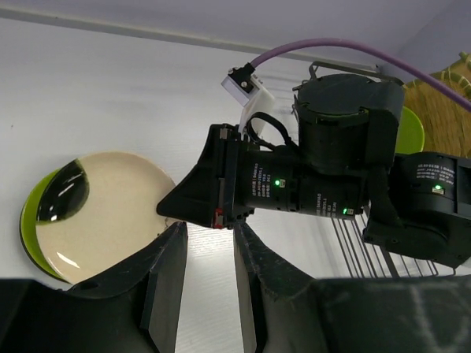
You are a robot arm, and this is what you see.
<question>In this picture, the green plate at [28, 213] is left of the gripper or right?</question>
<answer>left</answer>
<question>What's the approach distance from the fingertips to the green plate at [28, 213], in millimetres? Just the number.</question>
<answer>115</answer>
